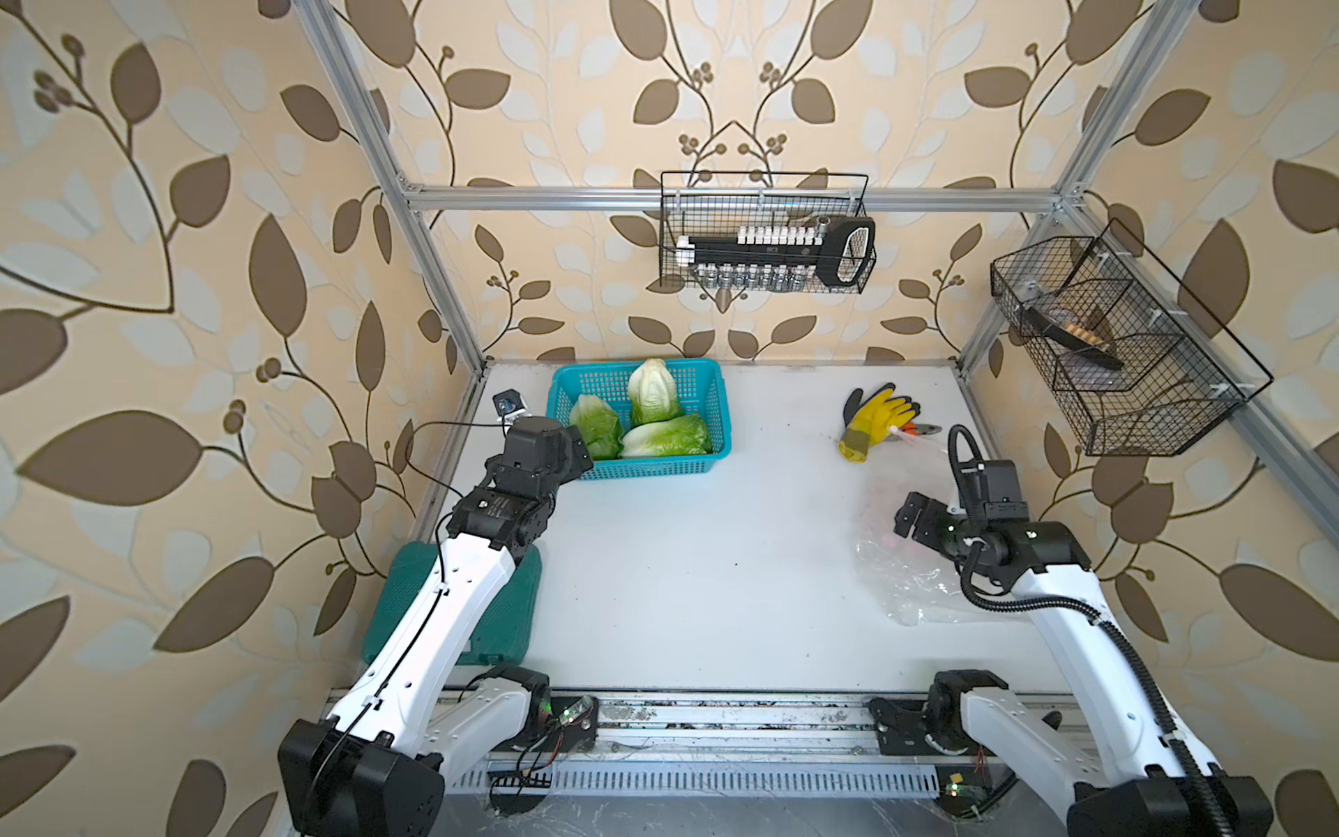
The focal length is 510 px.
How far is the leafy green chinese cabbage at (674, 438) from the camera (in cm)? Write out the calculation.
Edge pixels: (641, 443), (708, 432)
True span ≈ 12.9 cm
Apparent span = √((708 − 641)² + (443 − 432)²) = 68 px
Depth = focal length × true span / apparent span = 510 × 12.9 / 68 = 96.8 cm
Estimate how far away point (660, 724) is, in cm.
76.7
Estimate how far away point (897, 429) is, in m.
1.066
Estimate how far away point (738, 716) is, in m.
0.763
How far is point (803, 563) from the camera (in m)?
0.909
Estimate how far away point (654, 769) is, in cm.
72.1
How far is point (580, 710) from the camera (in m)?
0.756
